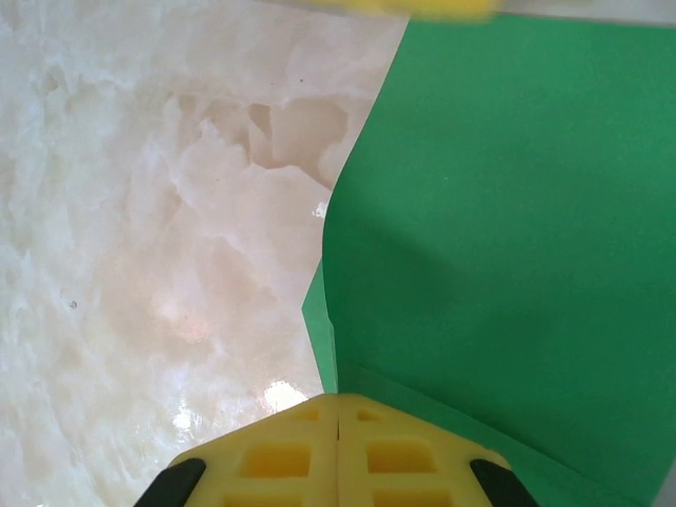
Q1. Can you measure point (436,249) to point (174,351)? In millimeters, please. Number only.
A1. 104

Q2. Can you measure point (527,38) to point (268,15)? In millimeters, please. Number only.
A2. 88

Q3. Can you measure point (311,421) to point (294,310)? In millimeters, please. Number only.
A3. 58

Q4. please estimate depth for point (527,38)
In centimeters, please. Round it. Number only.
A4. 11

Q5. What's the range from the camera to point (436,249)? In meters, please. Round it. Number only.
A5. 0.11

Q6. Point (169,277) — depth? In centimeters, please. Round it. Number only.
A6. 16

